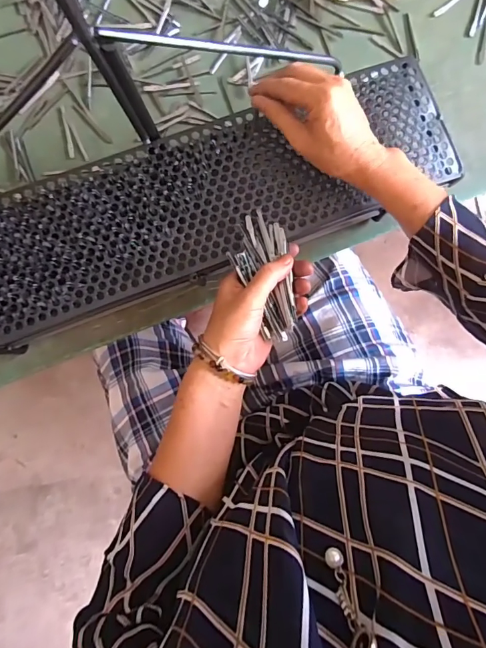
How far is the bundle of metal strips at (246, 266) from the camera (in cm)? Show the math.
Edge pixels: (254, 210), (275, 341)
Physical size ≈ 12.4 cm
Size in pixels = √((275 - 254)² + (341 - 210)²) = 133 px
Focal length ≈ 410 px
Distance from the camera = focal length × physical size / size in pixels = 410 × 12.4 / 133 = 38.2 cm
